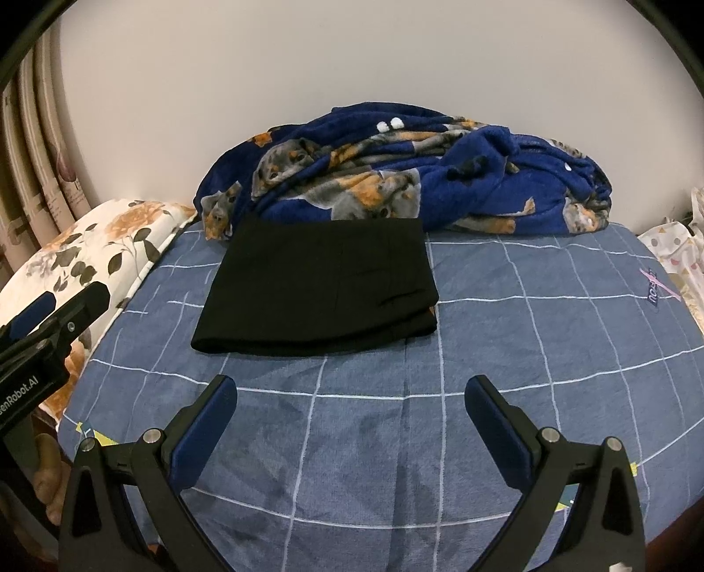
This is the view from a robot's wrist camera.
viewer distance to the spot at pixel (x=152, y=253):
47.9 cm
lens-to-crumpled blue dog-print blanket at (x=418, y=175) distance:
36.5 cm
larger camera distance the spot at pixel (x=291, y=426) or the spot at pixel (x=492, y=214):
the spot at pixel (x=492, y=214)
